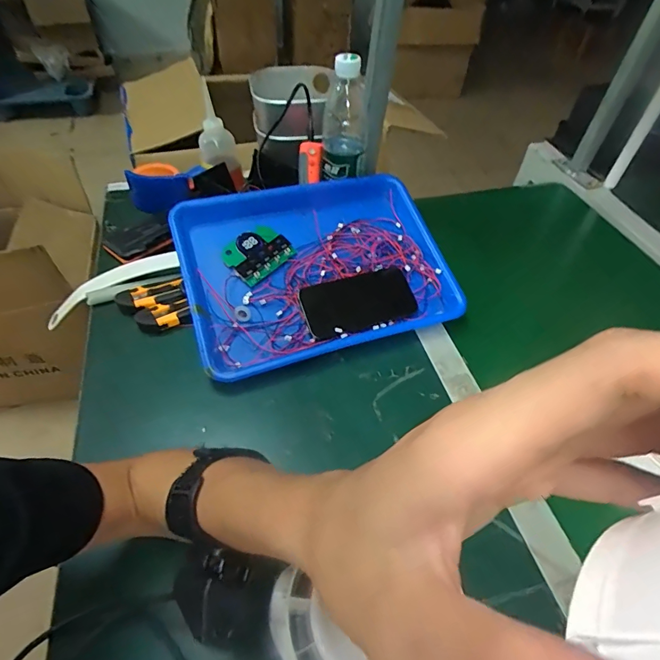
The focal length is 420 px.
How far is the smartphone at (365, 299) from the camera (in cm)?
53.5
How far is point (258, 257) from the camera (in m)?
0.551
